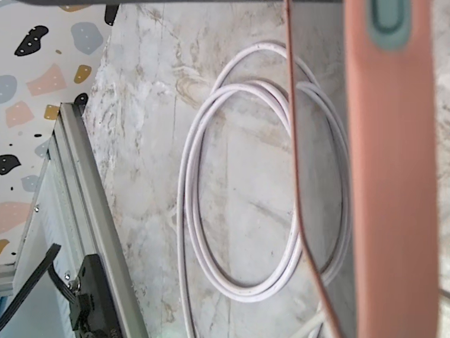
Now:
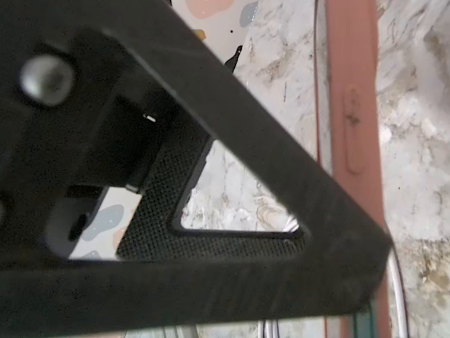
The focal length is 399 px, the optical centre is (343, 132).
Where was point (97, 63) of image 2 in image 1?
moved
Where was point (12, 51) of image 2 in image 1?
moved
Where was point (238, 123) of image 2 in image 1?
moved
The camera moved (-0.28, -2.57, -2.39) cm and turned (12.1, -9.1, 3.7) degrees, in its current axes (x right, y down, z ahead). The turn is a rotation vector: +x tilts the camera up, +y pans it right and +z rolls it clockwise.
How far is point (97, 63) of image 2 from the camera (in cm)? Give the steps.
Match in image 1: it moved, so can't triangulate
Depth by eye ~ 6.5 cm
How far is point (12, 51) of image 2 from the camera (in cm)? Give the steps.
Match in image 1: it moved, so can't triangulate
Depth by eye ~ 5.5 cm
